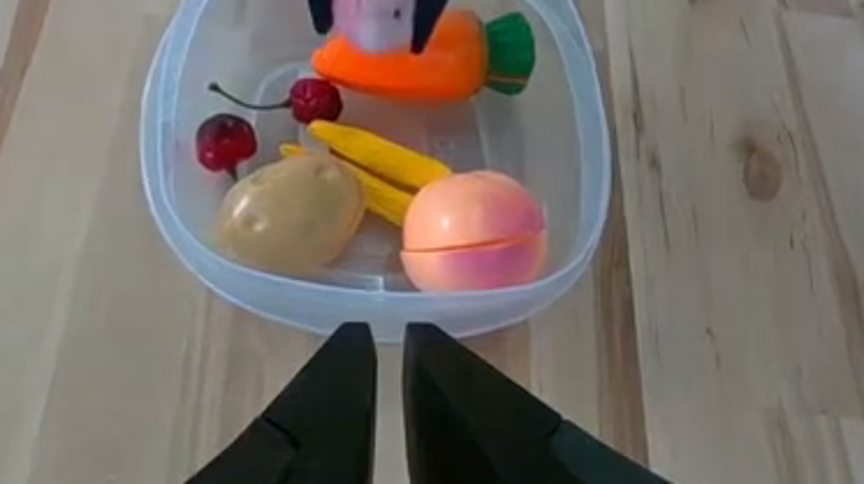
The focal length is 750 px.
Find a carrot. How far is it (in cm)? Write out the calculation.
Location: (478, 54)
Opposite edges: (316, 54), (533, 54)
Size in pixels = 533 - 316 = 217 px
Real size: about 9.0 cm
Depth = focal length * real size / size in pixels = 750 * 9.0 / 217 = 31.1 cm
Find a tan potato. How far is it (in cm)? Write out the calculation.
Location: (288, 221)
Opposite edges: (262, 270), (319, 156)
Size in pixels = sqrt((319 - 262)^2 + (270 - 156)^2) = 127 px
Real size: about 4.7 cm
Depth = focal length * real size / size in pixels = 750 * 4.7 / 127 = 27.8 cm
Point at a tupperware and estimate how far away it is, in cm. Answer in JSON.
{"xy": [242, 40], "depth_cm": 35.0}
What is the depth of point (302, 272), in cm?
27.9
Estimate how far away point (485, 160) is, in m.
0.332
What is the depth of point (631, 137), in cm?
34.6
